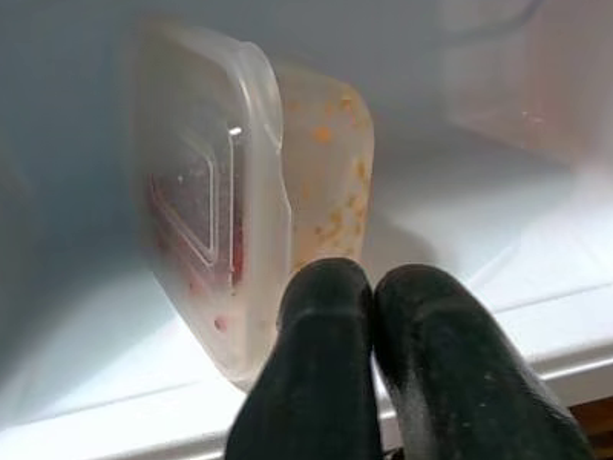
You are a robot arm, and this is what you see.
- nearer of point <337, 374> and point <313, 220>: point <337, 374>
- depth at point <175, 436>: 228 mm
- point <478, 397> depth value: 62 mm
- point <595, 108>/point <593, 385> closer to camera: point <593, 385>
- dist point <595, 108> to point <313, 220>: 144 mm
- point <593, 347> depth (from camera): 220 mm
